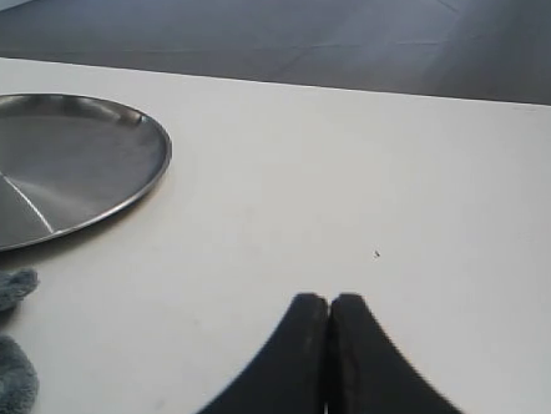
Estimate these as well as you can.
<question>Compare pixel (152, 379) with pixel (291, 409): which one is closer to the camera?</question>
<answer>pixel (291, 409)</answer>
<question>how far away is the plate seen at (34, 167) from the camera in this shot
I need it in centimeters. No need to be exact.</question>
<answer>44</answer>
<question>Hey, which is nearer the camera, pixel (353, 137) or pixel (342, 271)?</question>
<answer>pixel (342, 271)</answer>
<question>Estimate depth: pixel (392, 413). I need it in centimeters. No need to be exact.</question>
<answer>7</answer>
